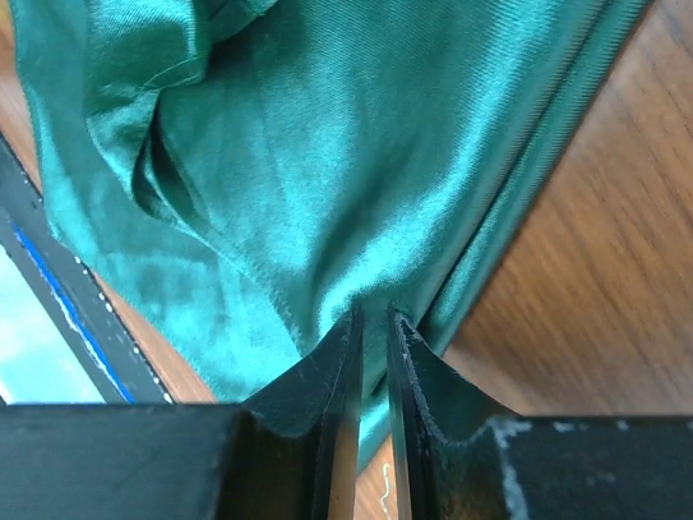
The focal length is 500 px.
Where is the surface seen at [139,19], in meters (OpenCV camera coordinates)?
(-0.058, -0.067, 0.143)

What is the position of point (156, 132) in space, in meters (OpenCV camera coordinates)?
(-0.071, -0.048, 0.193)

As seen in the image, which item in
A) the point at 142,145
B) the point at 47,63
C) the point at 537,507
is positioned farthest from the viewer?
the point at 47,63

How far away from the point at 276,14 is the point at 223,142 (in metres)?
0.05

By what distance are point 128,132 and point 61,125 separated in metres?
0.09

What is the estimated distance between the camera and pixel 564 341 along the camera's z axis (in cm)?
12.2

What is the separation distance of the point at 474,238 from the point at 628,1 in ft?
0.19

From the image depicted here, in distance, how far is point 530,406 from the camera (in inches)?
5.42

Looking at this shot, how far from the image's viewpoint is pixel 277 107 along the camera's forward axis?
0.15 m

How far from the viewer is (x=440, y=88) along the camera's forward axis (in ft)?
0.38

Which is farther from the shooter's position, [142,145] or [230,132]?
[142,145]

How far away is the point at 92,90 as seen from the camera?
0.564 feet

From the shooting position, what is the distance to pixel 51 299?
368 mm

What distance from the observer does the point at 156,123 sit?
0.19 metres

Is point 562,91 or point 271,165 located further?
point 271,165

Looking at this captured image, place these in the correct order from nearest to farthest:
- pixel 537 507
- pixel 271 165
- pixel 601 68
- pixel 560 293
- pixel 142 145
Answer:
1. pixel 537 507
2. pixel 601 68
3. pixel 560 293
4. pixel 271 165
5. pixel 142 145

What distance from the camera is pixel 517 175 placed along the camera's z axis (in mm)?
111

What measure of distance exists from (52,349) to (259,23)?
39.6 centimetres

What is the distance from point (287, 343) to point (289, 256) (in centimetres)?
4.5

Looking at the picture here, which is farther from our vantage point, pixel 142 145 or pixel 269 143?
pixel 142 145

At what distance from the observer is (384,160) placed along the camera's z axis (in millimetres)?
132

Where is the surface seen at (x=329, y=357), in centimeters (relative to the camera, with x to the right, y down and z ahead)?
(-0.4, 2.1, 11.2)

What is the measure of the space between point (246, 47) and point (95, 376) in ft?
1.05
